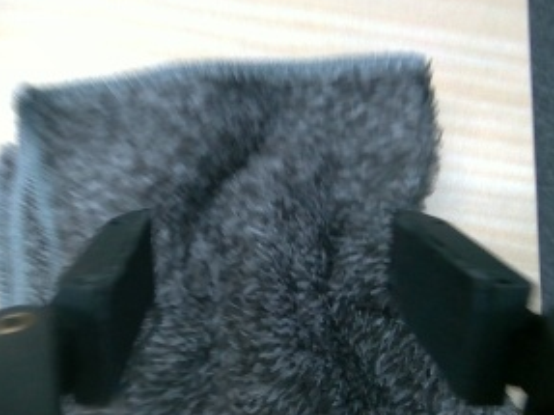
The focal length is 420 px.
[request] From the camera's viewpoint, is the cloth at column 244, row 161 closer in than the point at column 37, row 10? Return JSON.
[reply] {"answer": true}
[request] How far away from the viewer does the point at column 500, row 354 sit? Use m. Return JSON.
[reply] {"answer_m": 0.070}
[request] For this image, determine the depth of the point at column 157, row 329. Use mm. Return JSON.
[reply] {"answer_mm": 117}
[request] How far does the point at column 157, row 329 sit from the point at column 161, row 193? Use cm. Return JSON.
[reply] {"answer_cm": 3.9}
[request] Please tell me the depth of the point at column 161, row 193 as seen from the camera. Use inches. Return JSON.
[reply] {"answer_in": 4.8}
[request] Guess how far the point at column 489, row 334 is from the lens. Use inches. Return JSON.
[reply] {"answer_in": 2.7}
